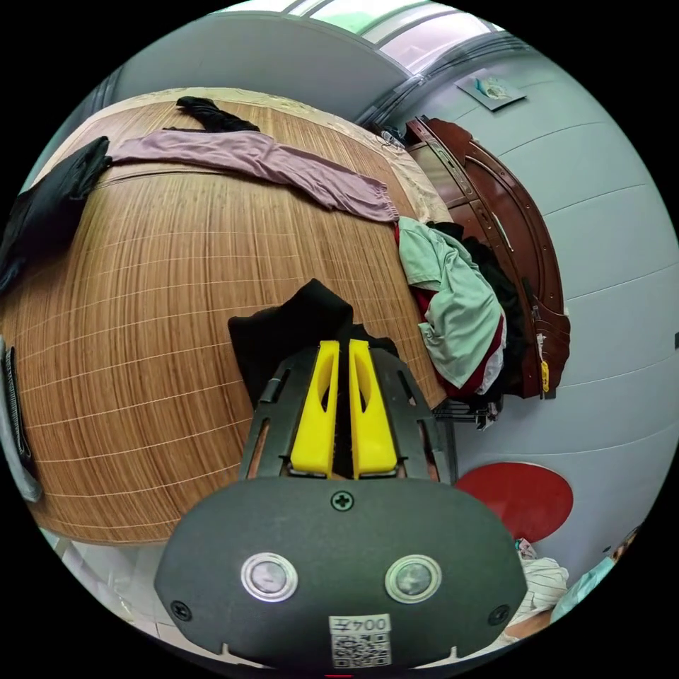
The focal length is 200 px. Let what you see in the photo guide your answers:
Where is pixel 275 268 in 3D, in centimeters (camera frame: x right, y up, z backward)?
(-13.1, 15.4, -36.9)

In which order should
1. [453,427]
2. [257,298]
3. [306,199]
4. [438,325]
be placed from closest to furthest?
[257,298] < [306,199] < [438,325] < [453,427]

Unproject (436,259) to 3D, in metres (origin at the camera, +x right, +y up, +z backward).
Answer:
(0.311, 0.281, -0.570)

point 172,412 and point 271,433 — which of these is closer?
point 271,433

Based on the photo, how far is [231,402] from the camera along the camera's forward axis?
28.0cm

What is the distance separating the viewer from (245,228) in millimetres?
341

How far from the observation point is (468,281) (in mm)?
546

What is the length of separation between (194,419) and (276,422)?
0.270 m

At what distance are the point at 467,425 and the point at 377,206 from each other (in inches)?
63.82

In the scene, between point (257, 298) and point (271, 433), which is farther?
point (257, 298)

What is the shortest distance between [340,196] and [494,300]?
0.601 m

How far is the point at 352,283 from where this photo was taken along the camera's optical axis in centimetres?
48.0

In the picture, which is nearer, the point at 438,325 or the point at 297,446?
the point at 297,446

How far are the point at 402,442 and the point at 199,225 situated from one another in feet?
1.479

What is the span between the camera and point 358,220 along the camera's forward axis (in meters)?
0.550

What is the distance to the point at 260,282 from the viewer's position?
34.6cm

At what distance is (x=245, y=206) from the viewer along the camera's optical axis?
34.4cm

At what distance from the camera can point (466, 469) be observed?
1345 millimetres

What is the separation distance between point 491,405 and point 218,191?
4.537 feet

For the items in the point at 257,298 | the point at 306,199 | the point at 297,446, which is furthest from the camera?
the point at 306,199

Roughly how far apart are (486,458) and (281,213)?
1989mm

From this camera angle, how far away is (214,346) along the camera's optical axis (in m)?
0.281

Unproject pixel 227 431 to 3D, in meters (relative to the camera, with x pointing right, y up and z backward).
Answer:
(-0.178, -0.133, -0.266)
